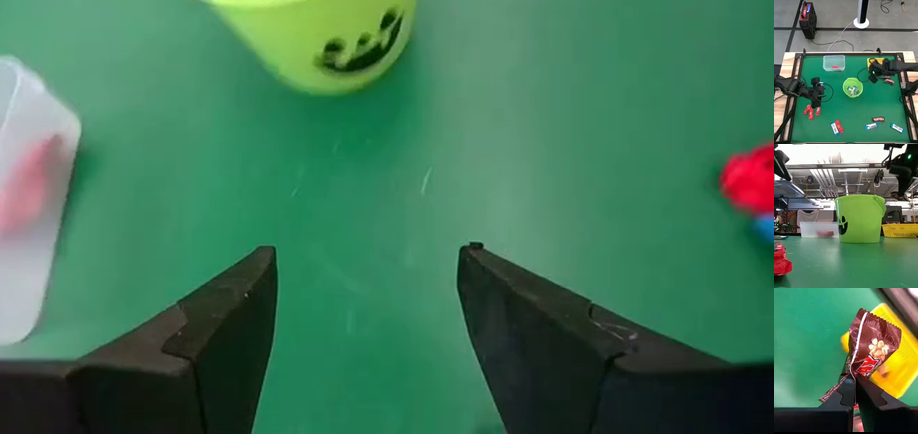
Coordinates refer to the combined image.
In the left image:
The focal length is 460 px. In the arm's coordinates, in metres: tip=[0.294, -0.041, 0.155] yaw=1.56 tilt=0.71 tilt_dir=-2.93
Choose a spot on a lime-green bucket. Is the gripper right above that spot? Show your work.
Lime-green bucket: at (294, 25)
Going straight down, the gripper lands at: (400, 311)
Gap right in the image ~ -0.039 m
Gap up in the image ~ 0.129 m
Image right, in the arm's axes = (cos(yaw), sin(yaw)) = (cos(1.56), sin(1.56)) = (0.011, 1.000)
Image up, in the arm's axes = (-sin(yaw), cos(yaw)) = (-1.000, 0.011)
Move = gap right * image right + gap up * image up = -0.039 * (0.011, 1.000) + 0.129 * (-1.000, 0.011) = (-0.129, -0.038) m
Goal = tip + move = (0.294, -0.041) + (-0.129, -0.038) = (0.165, -0.079) m
Distance to move = sqrt((-0.129)**2 + (-0.038)**2) = 0.134 m
Lined up (within 0.02 m)? 0.134 >= 0.02, so no
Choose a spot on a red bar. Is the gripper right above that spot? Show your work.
Red bar: at (19, 188)
Going straight down, the gripper lands at: (400, 311)
Gap right in the image ~ -0.234 m
Gap up in the image ~ 0.074 m
Image right, in the arm's axes = (cos(yaw), sin(yaw)) = (cos(1.56), sin(1.56)) = (0.011, 1.000)
Image up, in the arm's axes = (-sin(yaw), cos(yaw)) = (-1.000, 0.011)
Move = gap right * image right + gap up * image up = -0.234 * (0.011, 1.000) + 0.074 * (-1.000, 0.011) = (-0.077, -0.233) m
Goal = tip + move = (0.294, -0.041) + (-0.077, -0.233) = (0.217, -0.274) m
Distance to move = sqrt((-0.077)**2 + (-0.233)**2) = 0.245 m
Lined up (within 0.02 m)? 0.245 >= 0.02, so no
